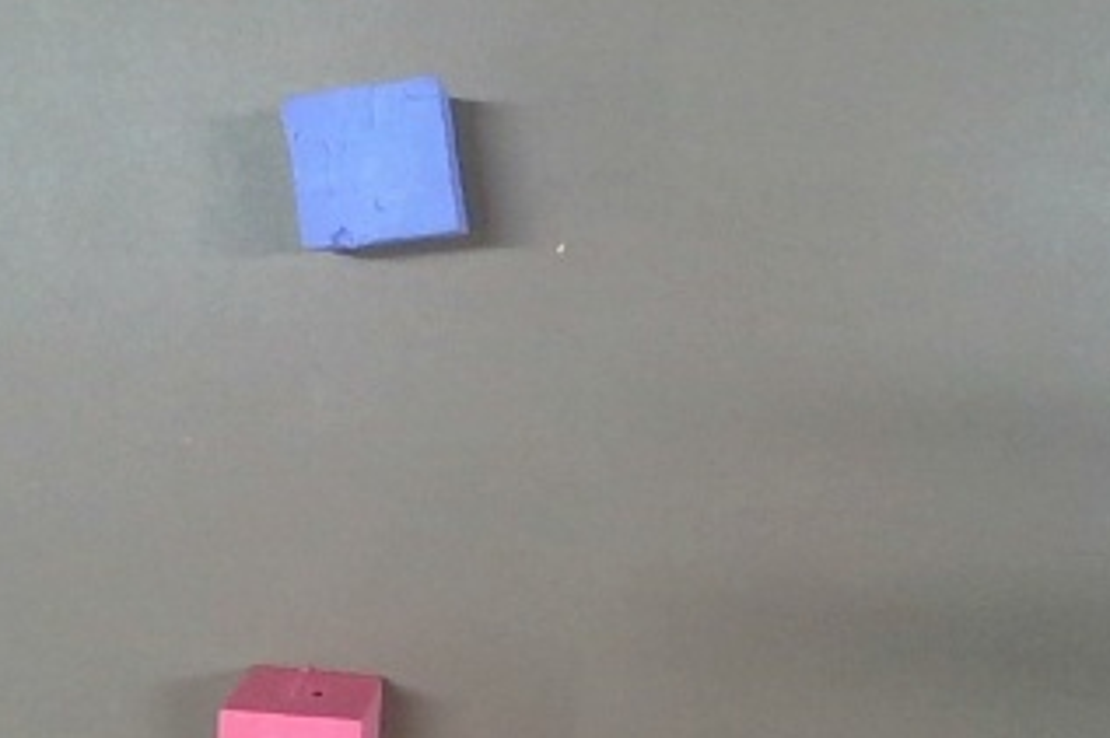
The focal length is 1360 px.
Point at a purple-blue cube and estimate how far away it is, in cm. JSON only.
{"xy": [372, 148], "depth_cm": 52.3}
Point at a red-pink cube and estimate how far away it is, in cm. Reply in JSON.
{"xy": [295, 736], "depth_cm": 56.1}
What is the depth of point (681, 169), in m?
0.578
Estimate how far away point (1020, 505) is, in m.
0.597
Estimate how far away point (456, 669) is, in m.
0.615
